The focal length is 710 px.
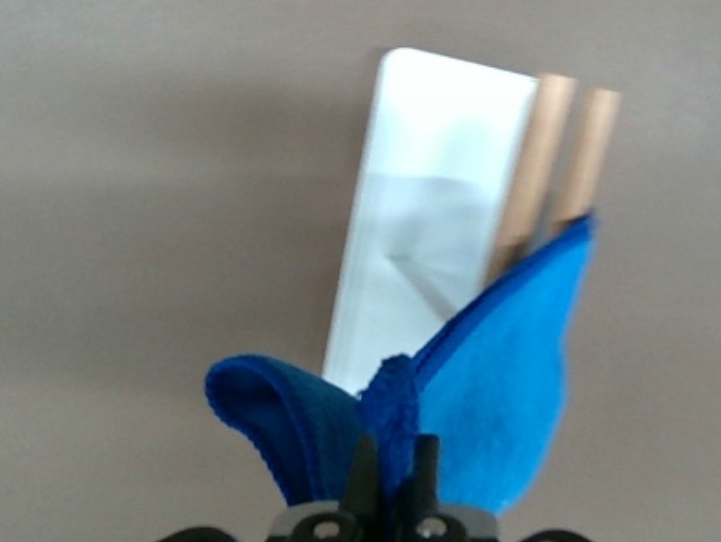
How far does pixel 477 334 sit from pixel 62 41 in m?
0.252

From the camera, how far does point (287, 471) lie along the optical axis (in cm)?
19.6

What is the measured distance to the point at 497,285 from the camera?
0.263 metres

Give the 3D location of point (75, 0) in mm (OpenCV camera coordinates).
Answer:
(-136, -130, 350)

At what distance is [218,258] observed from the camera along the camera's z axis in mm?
401

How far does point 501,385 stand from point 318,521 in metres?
0.158

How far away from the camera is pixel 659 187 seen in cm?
45.1

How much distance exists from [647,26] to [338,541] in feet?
1.317

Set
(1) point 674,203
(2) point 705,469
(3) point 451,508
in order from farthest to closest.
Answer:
(2) point 705,469, (1) point 674,203, (3) point 451,508

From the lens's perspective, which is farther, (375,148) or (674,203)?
(674,203)

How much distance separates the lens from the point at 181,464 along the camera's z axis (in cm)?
43.2

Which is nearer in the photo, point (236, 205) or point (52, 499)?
point (236, 205)

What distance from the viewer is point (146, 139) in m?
0.375

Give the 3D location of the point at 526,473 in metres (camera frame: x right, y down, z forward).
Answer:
(0.070, 0.085, 0.294)

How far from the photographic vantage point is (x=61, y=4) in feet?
1.144

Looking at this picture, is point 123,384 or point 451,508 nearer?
point 451,508

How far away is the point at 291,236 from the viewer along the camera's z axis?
406 millimetres

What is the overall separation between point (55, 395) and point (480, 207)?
0.258 m

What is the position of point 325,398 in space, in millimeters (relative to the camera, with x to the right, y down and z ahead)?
(-9, 35, 200)

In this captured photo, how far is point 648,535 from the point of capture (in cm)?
53.7

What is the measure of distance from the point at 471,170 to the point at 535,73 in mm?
71

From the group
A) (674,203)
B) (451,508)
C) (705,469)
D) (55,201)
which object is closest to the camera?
(451,508)

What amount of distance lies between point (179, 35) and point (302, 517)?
29.6 centimetres
